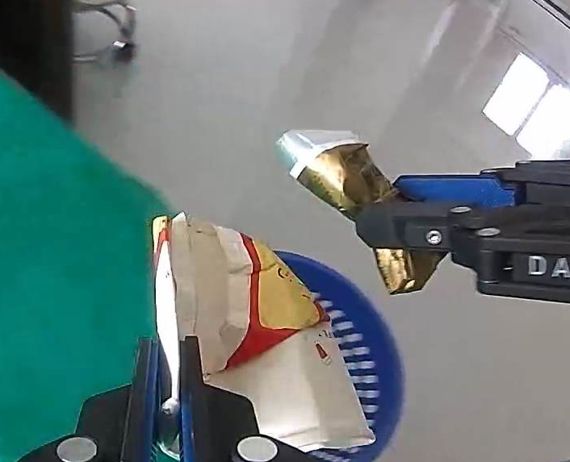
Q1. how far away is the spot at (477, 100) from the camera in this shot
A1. about 1.72 metres

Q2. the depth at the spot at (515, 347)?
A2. about 0.98 metres

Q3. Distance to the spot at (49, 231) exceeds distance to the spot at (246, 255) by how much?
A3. about 0.05 metres

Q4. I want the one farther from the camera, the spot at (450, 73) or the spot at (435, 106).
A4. the spot at (450, 73)

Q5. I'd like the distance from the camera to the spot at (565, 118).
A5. about 2.12 metres

